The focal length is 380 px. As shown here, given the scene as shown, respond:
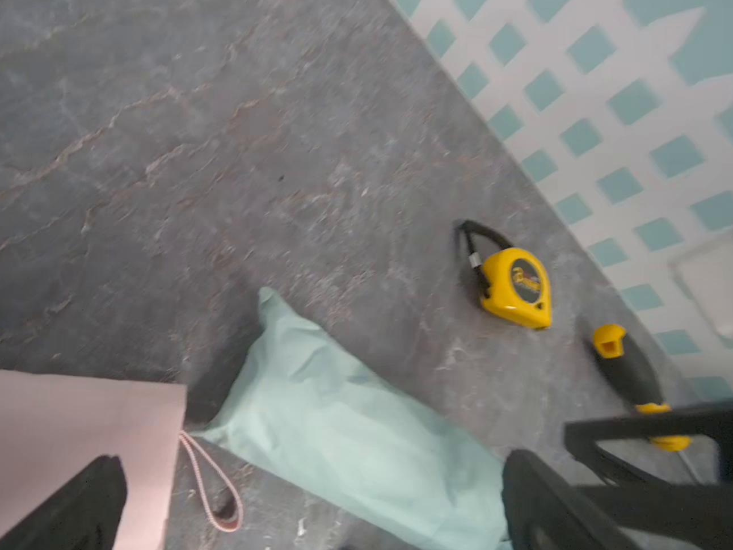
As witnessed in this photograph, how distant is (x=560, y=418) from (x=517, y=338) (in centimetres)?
6.6

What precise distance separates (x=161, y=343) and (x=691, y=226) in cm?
48.5

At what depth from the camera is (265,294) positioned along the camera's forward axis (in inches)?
8.26

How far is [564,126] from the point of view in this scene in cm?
43.8

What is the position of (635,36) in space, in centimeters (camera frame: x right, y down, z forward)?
(23.0, -19.6, 36.8)

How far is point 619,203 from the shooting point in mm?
446

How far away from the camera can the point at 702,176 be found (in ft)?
1.296

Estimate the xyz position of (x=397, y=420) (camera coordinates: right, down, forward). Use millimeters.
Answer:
(15, 72, 210)

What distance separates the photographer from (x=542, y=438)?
321 millimetres

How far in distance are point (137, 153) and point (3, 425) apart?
6.35 inches

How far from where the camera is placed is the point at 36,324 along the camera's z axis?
0.560 ft

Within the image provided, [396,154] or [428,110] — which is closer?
[396,154]

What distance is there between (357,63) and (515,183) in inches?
7.78

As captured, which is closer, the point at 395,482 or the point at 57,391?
the point at 57,391

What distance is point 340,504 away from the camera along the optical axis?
20.5cm

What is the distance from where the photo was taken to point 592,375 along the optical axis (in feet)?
1.235

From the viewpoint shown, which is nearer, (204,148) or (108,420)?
(108,420)

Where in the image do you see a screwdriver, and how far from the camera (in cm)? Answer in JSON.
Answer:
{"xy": [630, 374], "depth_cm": 36.4}
